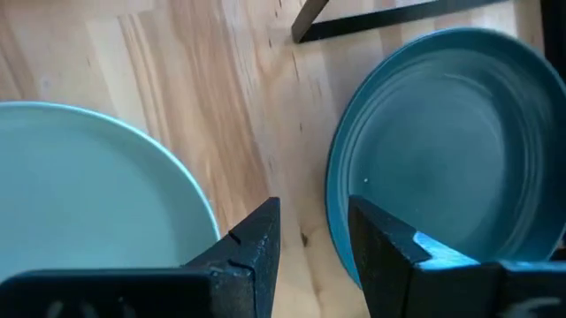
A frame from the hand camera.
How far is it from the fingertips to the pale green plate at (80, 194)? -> 150 mm
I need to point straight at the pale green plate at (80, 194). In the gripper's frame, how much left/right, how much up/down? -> left: 137 mm, down: 24 mm
